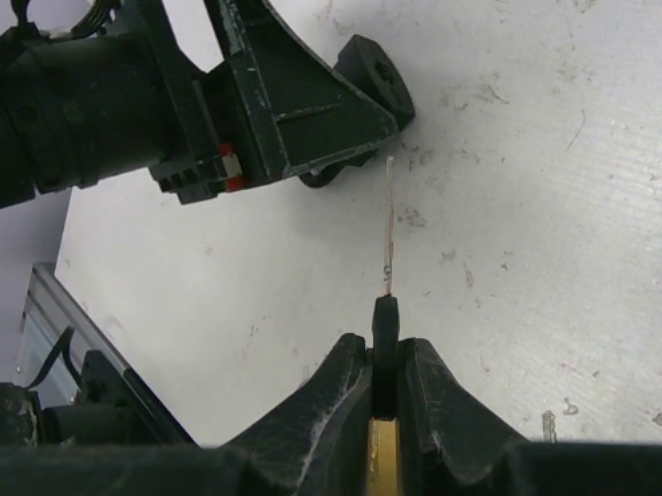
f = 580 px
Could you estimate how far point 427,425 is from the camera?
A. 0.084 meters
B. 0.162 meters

A

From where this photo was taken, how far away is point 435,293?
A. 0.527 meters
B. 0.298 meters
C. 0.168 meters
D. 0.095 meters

B

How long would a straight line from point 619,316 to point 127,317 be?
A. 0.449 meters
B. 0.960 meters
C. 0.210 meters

A

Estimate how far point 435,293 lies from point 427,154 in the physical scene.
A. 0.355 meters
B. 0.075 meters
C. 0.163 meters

B

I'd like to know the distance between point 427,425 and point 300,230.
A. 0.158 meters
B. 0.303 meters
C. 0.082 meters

B

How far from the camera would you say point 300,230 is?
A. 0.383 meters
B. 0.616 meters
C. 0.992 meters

A

